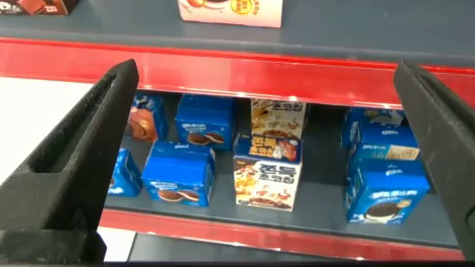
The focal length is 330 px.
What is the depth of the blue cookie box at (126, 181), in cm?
64.3
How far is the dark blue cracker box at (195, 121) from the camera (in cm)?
64.8
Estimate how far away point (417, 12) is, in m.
0.321
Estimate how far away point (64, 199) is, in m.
0.072
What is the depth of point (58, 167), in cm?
8.2
